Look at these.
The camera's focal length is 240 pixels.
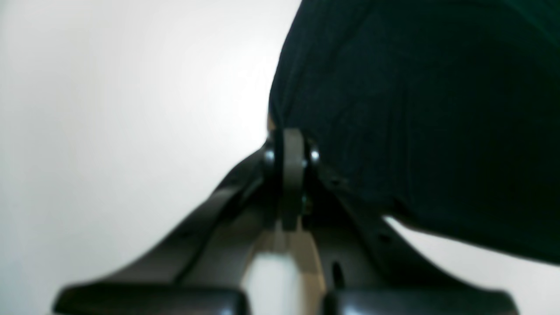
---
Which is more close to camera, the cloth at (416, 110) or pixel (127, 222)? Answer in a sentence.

Pixel (127, 222) is nearer.

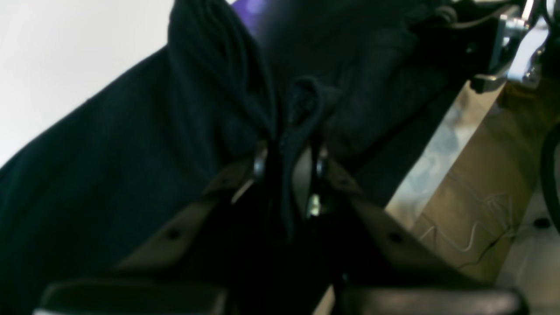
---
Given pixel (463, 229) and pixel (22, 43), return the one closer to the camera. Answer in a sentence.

Pixel (22, 43) is the nearer one.

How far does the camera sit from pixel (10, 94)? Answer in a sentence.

Pixel (10, 94) sits about 6.0 inches away.

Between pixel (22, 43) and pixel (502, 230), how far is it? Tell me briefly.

~77.4 inches

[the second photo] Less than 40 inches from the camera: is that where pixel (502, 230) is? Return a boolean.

False

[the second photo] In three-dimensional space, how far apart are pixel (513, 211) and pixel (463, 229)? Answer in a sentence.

I get 16.9 inches.

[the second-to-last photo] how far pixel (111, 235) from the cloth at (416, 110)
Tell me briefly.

approx 8.6 inches

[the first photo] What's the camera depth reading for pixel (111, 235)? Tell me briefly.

5.5 inches, roughly.

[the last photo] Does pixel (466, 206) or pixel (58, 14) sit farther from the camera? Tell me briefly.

pixel (466, 206)

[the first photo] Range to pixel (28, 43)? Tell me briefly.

Approximately 6.8 inches.

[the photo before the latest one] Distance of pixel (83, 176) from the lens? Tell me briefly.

Somewhere near 5.9 inches.

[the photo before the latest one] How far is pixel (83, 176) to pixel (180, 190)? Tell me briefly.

Approximately 2.5 inches.

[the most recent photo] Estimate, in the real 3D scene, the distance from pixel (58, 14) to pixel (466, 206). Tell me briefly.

Roughly 67.3 inches.

